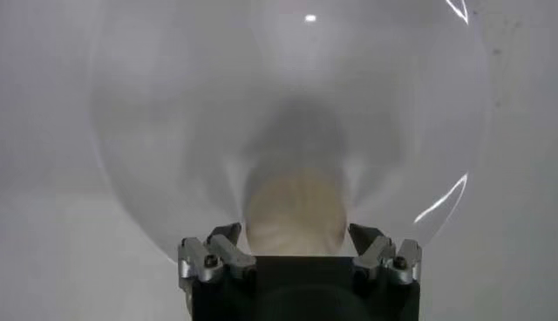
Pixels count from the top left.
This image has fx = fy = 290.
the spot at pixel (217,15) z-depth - 22.9 centimetres
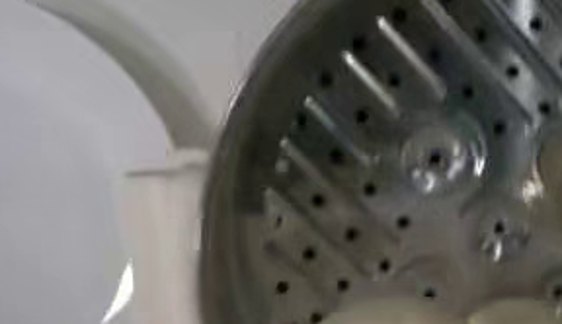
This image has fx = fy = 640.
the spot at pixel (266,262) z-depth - 33.7 centimetres
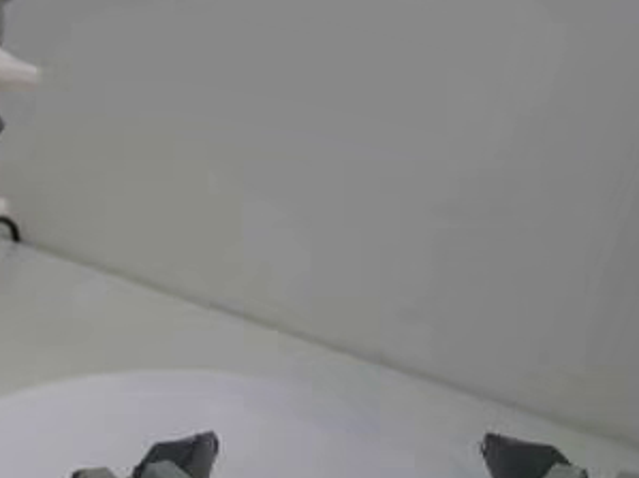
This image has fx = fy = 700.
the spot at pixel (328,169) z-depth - 56.6 centimetres
